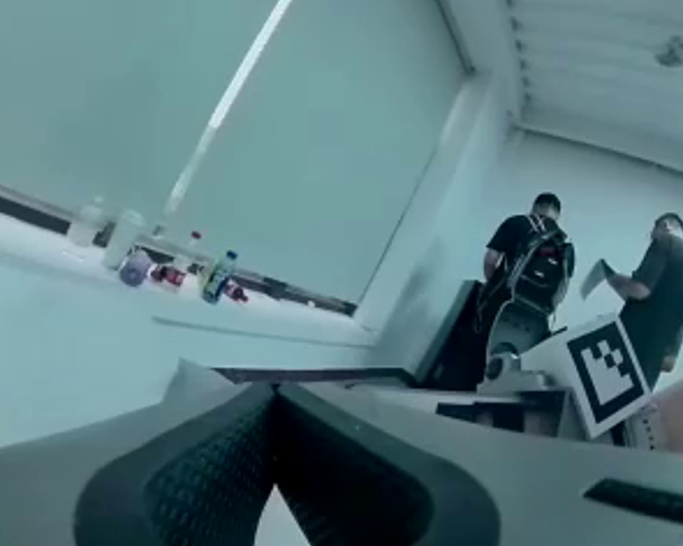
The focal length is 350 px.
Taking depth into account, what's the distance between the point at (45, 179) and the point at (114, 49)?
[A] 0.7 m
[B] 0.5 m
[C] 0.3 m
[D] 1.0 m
[B]
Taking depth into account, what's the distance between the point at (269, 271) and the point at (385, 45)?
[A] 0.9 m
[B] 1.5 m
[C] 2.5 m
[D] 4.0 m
[B]
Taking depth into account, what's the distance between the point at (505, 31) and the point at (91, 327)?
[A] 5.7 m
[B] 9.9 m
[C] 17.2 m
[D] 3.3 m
[D]
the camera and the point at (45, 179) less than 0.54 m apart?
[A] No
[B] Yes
[A]
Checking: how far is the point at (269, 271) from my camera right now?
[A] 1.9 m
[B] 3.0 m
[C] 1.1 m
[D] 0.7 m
[A]
